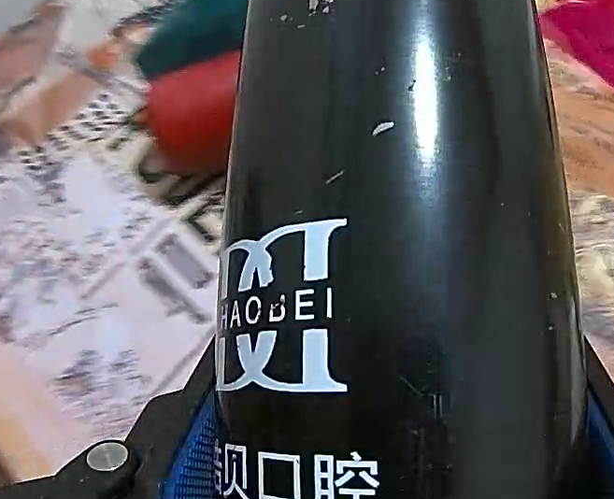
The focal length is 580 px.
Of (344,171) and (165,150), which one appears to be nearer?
(344,171)

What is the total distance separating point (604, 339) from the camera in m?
0.262

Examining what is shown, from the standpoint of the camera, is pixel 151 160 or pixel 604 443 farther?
pixel 151 160

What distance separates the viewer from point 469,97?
0.081 metres

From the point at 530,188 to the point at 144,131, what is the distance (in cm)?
33.9

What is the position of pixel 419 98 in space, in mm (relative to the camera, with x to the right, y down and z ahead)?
(16, -22, 80)

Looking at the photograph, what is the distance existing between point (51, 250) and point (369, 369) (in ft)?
1.038

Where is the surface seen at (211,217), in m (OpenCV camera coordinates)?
(-0.056, -0.018, 0.335)

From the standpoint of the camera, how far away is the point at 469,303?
0.237 feet

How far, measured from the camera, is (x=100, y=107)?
53.5 cm

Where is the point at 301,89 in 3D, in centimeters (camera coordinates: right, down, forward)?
(-0.1, -2.4, 8.4)

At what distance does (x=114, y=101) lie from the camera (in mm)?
540

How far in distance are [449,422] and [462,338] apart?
0.036 ft

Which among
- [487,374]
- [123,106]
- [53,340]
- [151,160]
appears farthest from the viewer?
[123,106]

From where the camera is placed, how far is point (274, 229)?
0.265ft

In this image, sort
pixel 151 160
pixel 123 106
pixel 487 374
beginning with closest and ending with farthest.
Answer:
pixel 487 374, pixel 151 160, pixel 123 106

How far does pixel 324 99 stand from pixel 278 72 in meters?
0.012

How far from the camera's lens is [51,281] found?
1.073 ft

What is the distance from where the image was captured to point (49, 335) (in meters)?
0.308

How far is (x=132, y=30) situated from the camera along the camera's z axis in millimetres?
556

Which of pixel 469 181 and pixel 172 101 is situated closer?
pixel 469 181

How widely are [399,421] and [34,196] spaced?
36.0cm
